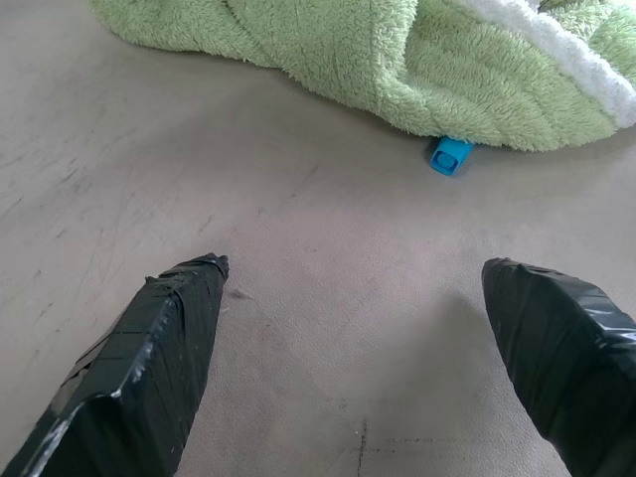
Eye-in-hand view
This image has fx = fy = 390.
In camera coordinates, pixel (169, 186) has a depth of 126mm.
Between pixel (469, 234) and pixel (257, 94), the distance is 89mm.
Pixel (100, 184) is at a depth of 126mm.
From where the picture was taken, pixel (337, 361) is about 97mm away.
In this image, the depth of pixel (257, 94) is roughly 144mm.
